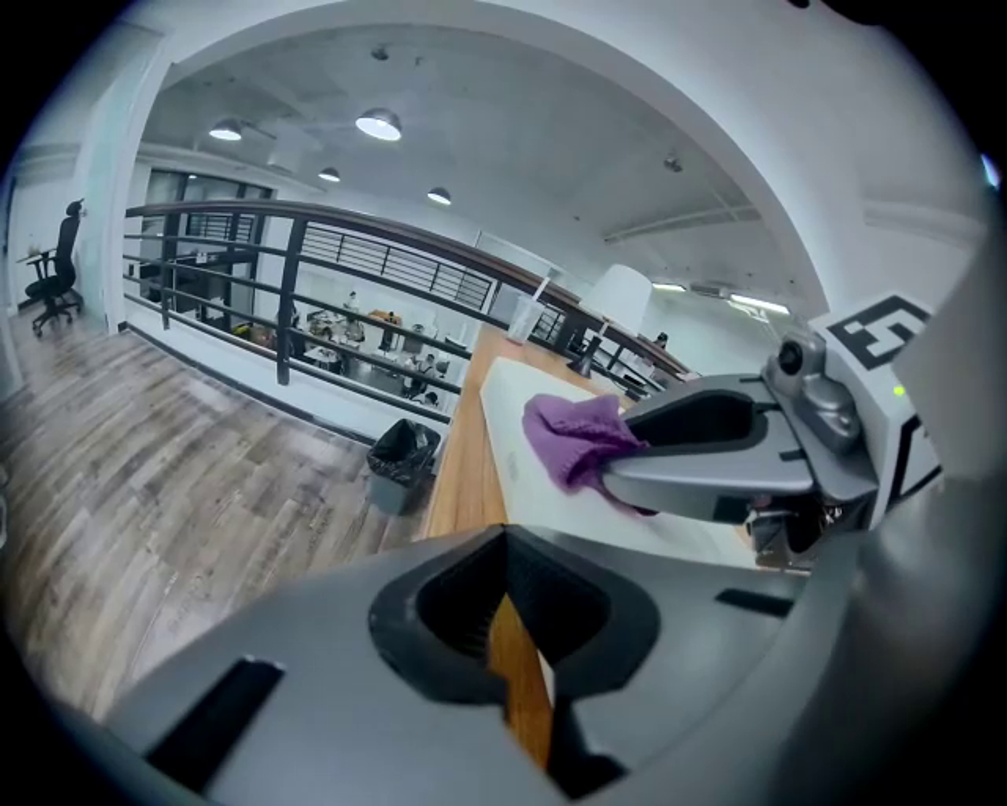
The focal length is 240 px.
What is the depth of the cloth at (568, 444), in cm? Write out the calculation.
True size ≈ 5.2 cm
Edges: (542, 462), (618, 412)
Apparent size = √((618 - 542)² + (462 - 412)²) = 91 px
Distance = focal length × true size / apparent size = 240 × 5.2 / 91 = 13.7 cm
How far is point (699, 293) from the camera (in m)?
3.879
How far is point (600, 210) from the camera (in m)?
3.838
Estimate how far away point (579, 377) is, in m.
0.765
